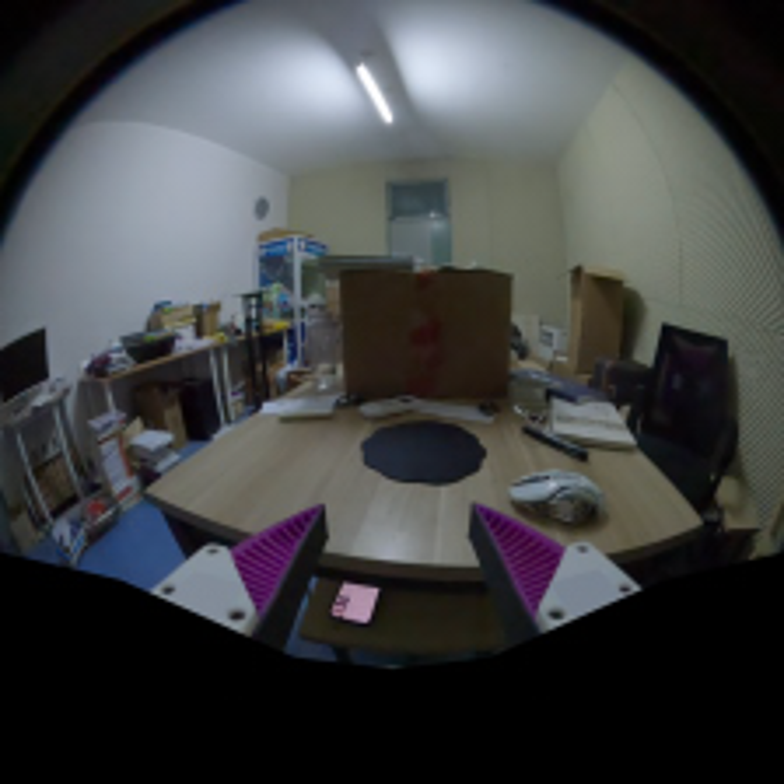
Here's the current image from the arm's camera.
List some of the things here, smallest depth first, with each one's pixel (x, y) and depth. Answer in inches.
- white computer mouse: [561, 495], 11.5 in
- black pen: [558, 442], 18.2 in
- pink sticky note: [351, 603], 18.4 in
- black round mat: [407, 453], 18.9 in
- open notebook: [596, 425], 19.9 in
- cardboard box: [442, 330], 27.8 in
- black basket: [159, 344], 65.3 in
- cardboard box: [155, 404], 65.7 in
- cardboard box: [596, 292], 69.8 in
- cardboard box: [169, 316], 75.6 in
- cardboard box: [208, 316], 91.5 in

